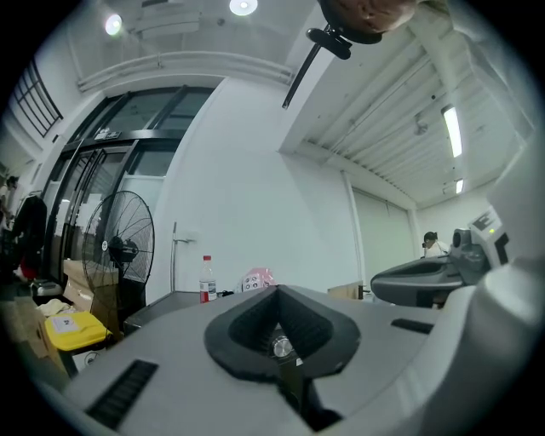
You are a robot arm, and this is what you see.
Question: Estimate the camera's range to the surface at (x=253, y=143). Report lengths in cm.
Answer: 141.5 cm

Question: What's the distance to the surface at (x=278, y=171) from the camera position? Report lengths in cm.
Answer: 142.7 cm

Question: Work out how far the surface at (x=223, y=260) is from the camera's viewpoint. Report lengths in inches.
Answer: 39.2 in

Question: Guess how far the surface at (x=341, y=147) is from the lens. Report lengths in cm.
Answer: 168.3 cm

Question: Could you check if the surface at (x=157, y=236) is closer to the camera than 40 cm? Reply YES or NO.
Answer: NO

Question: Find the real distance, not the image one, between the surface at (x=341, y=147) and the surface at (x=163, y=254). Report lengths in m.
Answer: 2.495 m

